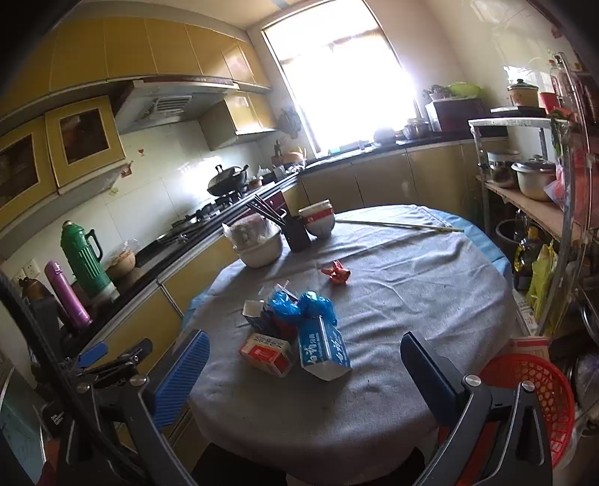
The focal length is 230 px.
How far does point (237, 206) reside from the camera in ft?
3.731

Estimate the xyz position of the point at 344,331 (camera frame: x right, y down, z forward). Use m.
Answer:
(0.072, 0.118, 0.386)

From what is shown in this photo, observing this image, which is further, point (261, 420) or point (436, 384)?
point (261, 420)

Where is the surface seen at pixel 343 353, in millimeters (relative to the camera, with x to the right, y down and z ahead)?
(60, 134, 318)

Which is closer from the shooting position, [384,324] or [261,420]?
[261,420]

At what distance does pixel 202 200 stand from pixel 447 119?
78.25 inches

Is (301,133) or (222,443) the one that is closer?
(222,443)

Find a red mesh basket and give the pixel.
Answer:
(555, 399)

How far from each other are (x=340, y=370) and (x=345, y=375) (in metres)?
0.015

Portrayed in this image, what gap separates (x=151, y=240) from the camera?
1187 mm

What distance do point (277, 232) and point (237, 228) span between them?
0.433 feet

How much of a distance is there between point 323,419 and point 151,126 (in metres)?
1.831

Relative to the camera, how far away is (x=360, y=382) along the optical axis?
11.17 inches

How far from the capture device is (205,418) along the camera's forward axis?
0.304 m

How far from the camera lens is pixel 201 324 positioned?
56.7cm

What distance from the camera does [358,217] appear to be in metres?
0.848

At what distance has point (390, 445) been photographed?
0.196 metres

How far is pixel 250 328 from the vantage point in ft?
1.599
